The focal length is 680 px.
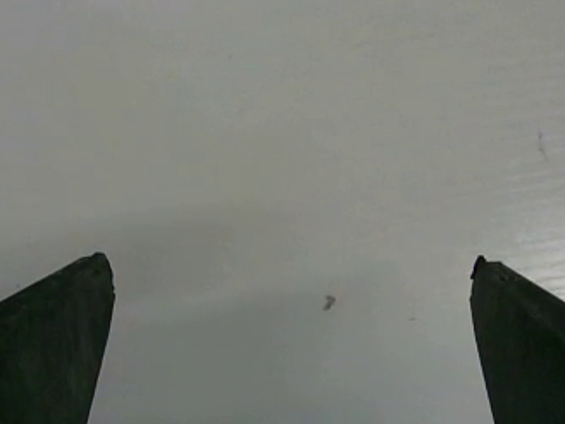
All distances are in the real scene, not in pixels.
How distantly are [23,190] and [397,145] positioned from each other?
0.492 ft

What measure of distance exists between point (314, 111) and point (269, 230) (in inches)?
1.94

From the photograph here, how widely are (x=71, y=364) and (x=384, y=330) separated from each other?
0.143 metres

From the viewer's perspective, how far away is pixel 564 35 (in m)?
0.250

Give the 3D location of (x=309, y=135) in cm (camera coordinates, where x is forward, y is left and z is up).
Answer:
(26.1, -1.1, 3.0)

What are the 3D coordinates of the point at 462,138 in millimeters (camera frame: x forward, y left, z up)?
(252, -68, 28)

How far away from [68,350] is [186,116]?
0.513 ft

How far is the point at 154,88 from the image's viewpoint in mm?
273

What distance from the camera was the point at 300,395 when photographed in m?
0.250

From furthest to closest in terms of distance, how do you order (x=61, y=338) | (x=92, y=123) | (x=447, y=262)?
1. (x=92, y=123)
2. (x=447, y=262)
3. (x=61, y=338)

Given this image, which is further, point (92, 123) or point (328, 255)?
point (92, 123)

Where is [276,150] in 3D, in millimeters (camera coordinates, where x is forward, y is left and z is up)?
(262, 2, 24)

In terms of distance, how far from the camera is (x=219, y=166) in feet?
0.869

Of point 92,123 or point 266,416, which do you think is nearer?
point 266,416

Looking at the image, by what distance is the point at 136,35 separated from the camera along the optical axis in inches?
10.91

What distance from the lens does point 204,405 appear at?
25.5 cm

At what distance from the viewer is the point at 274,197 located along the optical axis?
0.260 metres

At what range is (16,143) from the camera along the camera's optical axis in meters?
0.279

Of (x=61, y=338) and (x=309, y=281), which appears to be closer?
(x=61, y=338)

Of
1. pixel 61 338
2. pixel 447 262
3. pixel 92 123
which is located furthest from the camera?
pixel 92 123

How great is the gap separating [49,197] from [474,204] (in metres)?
0.167

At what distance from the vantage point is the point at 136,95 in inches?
10.78
